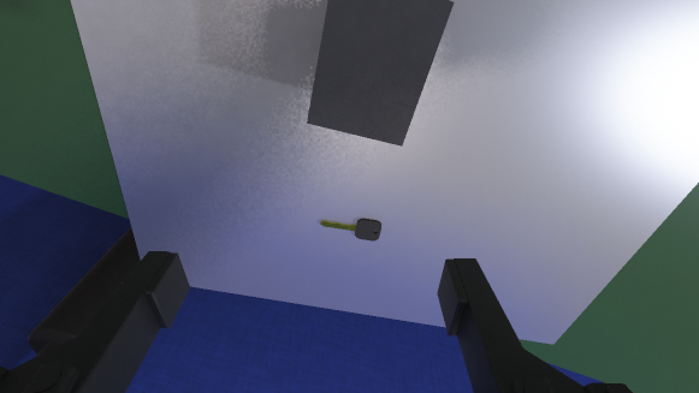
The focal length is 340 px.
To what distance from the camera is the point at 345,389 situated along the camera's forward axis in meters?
0.566

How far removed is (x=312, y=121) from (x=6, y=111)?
0.825ft

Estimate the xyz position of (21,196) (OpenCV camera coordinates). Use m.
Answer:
(-0.585, 0.000, 0.586)

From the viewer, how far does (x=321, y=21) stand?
0.668 feet

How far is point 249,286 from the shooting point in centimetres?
34.5

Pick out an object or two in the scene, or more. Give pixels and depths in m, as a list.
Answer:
- block [375, 57]: 0.161 m
- key [360, 228]: 0.290 m

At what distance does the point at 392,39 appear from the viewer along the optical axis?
156 millimetres

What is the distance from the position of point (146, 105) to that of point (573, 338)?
0.458 m

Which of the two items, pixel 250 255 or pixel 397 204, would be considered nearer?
pixel 397 204

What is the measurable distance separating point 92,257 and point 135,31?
499 mm

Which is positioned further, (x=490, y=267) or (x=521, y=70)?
(x=490, y=267)

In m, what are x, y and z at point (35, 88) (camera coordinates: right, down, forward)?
(-0.228, -0.079, 0.239)

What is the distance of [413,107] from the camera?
17.4 cm

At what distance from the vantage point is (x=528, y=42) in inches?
8.04

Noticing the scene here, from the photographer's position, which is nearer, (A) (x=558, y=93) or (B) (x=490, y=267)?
(A) (x=558, y=93)

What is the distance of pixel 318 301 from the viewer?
0.351m

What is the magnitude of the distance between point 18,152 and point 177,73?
16.7 cm

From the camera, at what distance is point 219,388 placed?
0.488 meters
